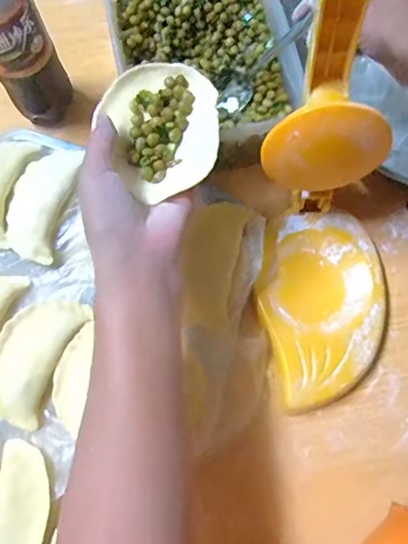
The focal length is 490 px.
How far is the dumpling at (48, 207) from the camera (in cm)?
44.1
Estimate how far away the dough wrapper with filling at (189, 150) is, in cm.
36.5
